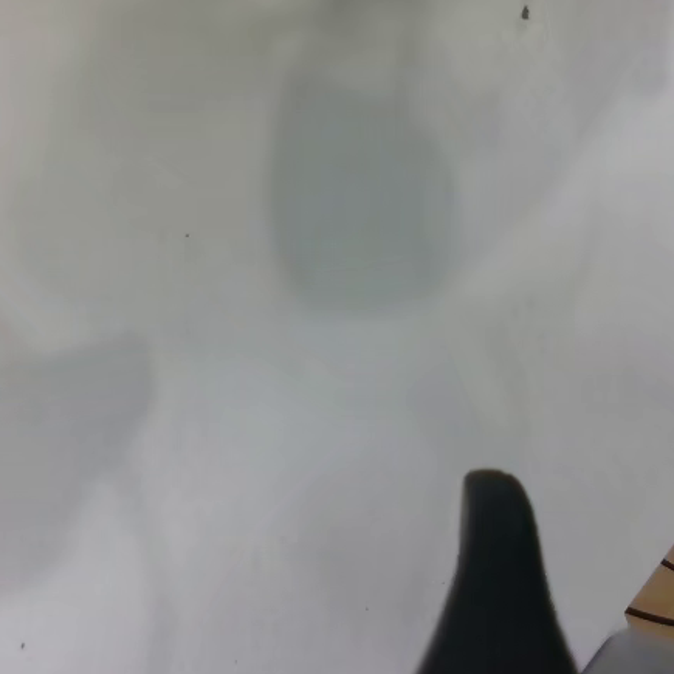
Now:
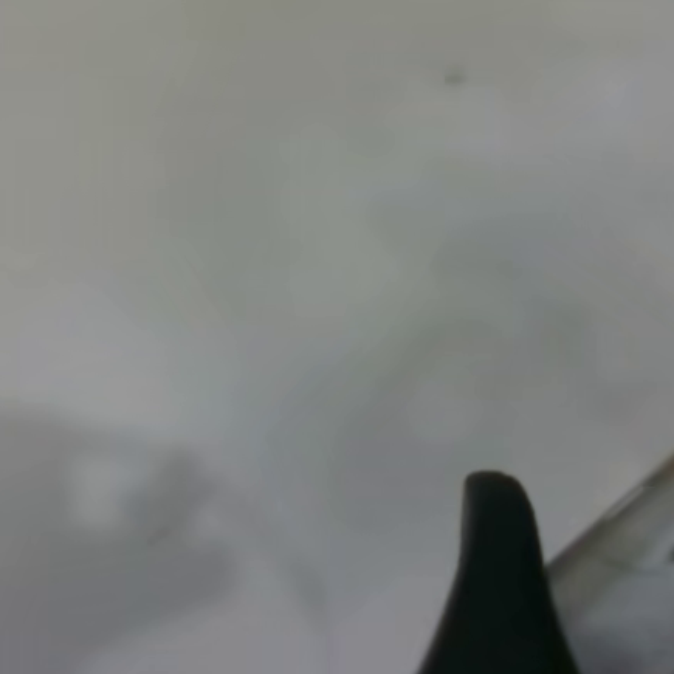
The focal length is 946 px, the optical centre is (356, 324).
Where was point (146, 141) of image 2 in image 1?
[57, 79]
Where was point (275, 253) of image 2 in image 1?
[265, 294]
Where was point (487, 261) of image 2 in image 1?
[533, 295]
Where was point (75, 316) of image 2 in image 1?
out of view
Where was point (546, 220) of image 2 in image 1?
[599, 235]
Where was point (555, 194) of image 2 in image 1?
[612, 196]
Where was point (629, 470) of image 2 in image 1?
[645, 562]
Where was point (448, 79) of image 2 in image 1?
[513, 10]
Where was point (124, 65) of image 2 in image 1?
out of view
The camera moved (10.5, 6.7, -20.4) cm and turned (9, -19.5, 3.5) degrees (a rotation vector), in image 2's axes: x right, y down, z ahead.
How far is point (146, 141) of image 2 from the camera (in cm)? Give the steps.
In image 1: (57, 79)
Lens distortion: small
With the camera's turn undone = (57, 79) rotated by (-9, 19.5, -3.5) degrees = (383, 249)
Shift in x = 383 − 146 = 237 px
Pixels from centre = 383 − 356 = 27 px
Depth = (focal length × move right − pixels from centre × move ahead) / shift = (946 × 10.5 − 27 × (-20.4)) / 237 = (9933 − (-550.8)) / 237 = 10483.8 / 237 = 44.2 cm
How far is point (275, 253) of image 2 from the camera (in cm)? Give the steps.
In image 1: (265, 294)
Lens distortion: small
With the camera's turn undone = (265, 294) rotated by (-9, 19.5, -3.5) degrees = (596, 441)
Shift in x = 596 − 275 = 321 px
Pixels from centre = 596 − 356 = 240 px
Depth = (focal length × move right − pixels from centre × move ahead) / shift = (946 × 10.5 − 240 × (-20.4)) / 321 = (9933 − (-4896)) / 321 = 14829 / 321 = 46.2 cm
